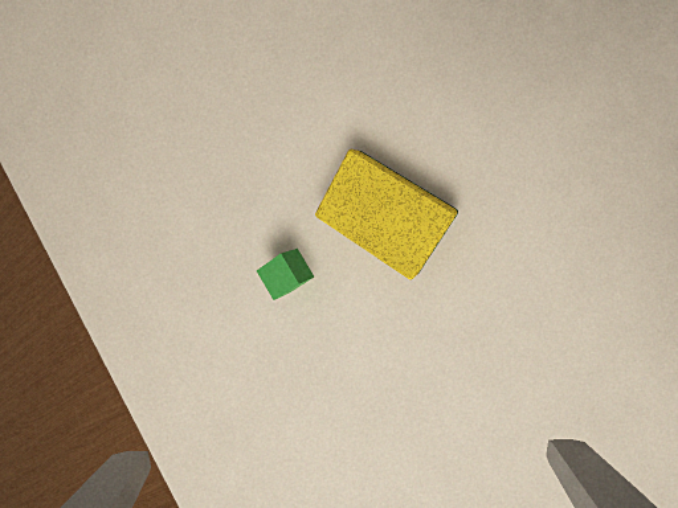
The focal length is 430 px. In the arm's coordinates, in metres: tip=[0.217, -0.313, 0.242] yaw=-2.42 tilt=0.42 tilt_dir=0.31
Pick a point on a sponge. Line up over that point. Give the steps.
Sponge: at (386, 213)
Where the gripper would land: (471, 256)
Gap right in the picture ~ -0.065 m
Gap up in the picture ~ 0.037 m
Picture right, in the arm's axes = (cos(yaw), sin(yaw)) = (cos(-2.42), sin(-2.42)) = (-0.751, -0.661)
Picture up, in the arm's axes = (-sin(yaw), cos(yaw)) = (0.661, -0.751)
Move = gap right * picture right + gap up * picture up = -0.065 * (-0.751, -0.661) + 0.037 * (0.661, -0.751) = (0.073, 0.015) m
Goal = tip + move = (0.217, -0.313) + (0.073, 0.015) = (0.290, -0.298) m
Distance to move = sqrt(0.073**2 + 0.015**2) = 0.075 m
Already lined up (within 0.02 m)? 0.075 >= 0.02, so no
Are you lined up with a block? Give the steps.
Block: at (285, 273)
Where the gripper would land: (471, 256)
Gap right in the picture ~ -0.156 m
Gap up in the picture ~ -0.015 m
Picture right, in the arm's axes = (cos(yaw), sin(yaw)) = (cos(-2.42), sin(-2.42)) = (-0.751, -0.661)
Picture up, in the arm's axes = (-sin(yaw), cos(yaw)) = (0.661, -0.751)
Move = gap right * picture right + gap up * picture up = -0.156 * (-0.751, -0.661) + (-0.015) * (0.661, -0.751) = (0.107, 0.114) m
Goal = tip + move = (0.217, -0.313) + (0.107, 0.114) = (0.324, -0.199) m
Distance to move = sqrt(0.107**2 + 0.114**2) = 0.156 m
Lined up (within 0.02 m)? 0.156 >= 0.02, so no
